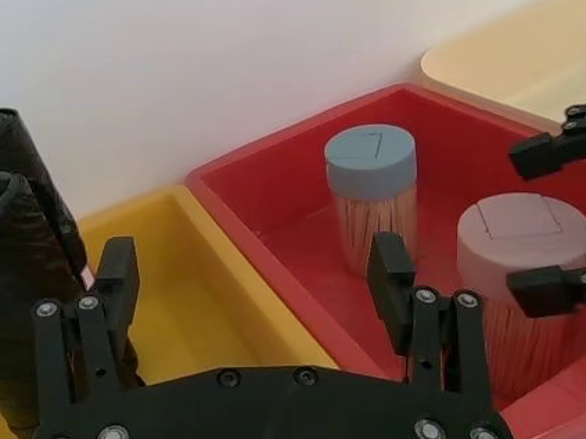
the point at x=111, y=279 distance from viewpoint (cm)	15
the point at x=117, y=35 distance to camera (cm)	29
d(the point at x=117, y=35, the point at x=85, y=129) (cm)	6
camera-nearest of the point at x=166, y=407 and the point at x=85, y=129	point at x=166, y=407
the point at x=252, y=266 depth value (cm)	27
